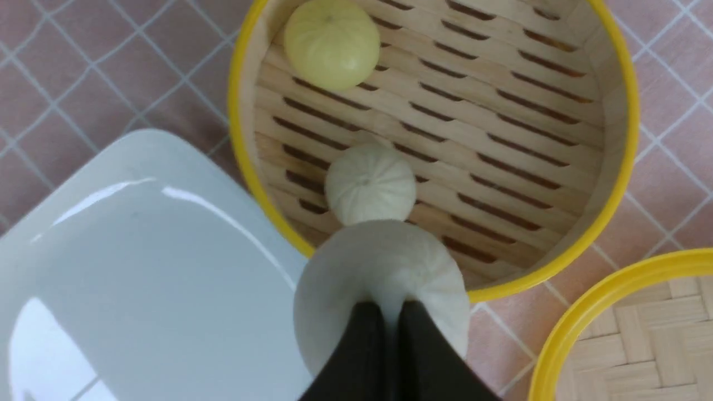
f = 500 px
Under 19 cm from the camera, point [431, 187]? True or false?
False.
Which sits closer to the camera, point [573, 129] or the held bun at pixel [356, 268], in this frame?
The held bun at pixel [356, 268] is in front.
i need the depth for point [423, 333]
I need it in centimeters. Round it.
That's 10 cm.
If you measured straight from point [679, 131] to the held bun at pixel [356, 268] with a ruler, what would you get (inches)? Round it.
About 12 in.
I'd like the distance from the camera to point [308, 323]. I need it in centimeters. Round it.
About 12 cm from the camera.
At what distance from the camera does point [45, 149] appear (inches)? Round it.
14 in, roughly.
